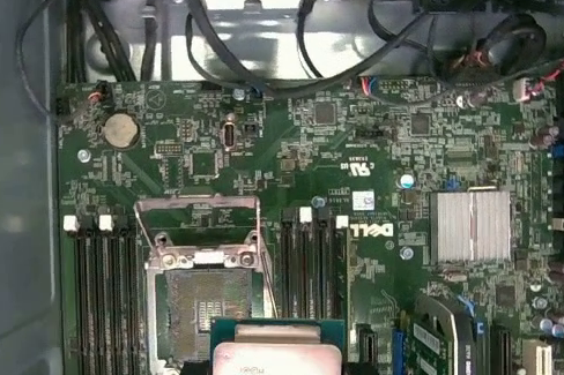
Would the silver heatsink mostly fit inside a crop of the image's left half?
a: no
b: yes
a
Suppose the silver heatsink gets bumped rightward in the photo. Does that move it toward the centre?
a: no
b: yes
a
